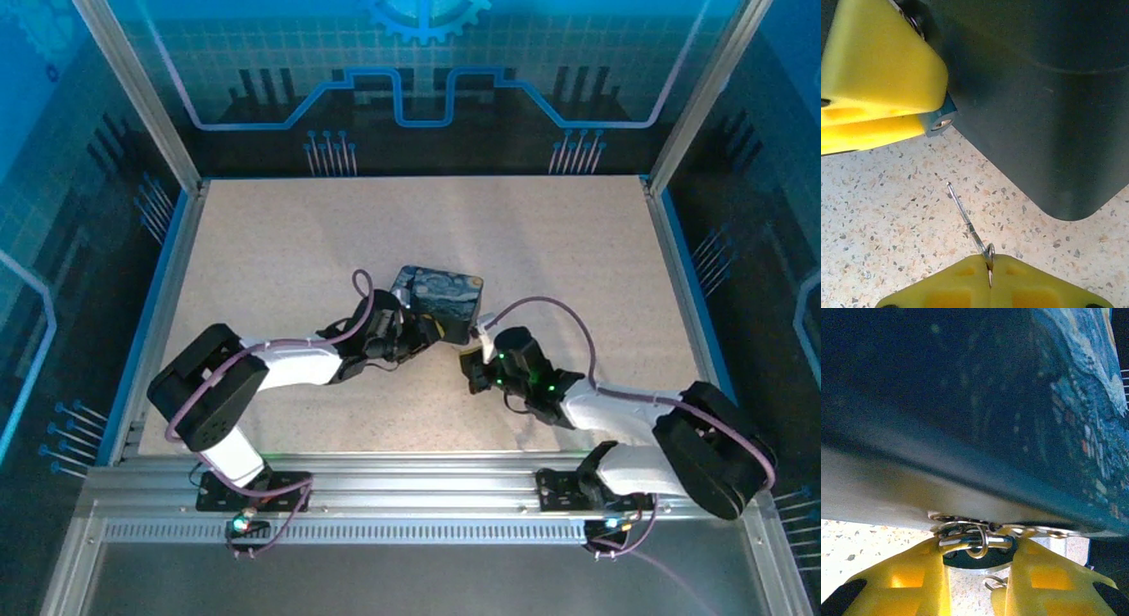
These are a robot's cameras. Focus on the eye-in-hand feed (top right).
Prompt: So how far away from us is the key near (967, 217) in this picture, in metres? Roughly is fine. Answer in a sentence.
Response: Seen from the camera, the key near (967, 217) lies at a depth of 0.16 metres.

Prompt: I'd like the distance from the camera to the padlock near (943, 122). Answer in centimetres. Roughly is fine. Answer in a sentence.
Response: From the viewpoint of this photo, the padlock near (943, 122) is 11 centimetres away.

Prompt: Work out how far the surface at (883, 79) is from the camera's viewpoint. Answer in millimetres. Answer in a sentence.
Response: From the viewpoint of this photo, the surface at (883, 79) is 79 millimetres away.

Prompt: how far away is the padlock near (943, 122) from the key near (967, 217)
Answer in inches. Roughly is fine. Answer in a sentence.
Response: The Euclidean distance from the key near (967, 217) to the padlock near (943, 122) measures 3 inches.

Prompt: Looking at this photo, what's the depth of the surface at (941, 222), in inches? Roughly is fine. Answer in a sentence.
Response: Seen from the camera, the surface at (941, 222) lies at a depth of 6 inches.

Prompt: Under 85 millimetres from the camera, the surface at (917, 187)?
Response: No.

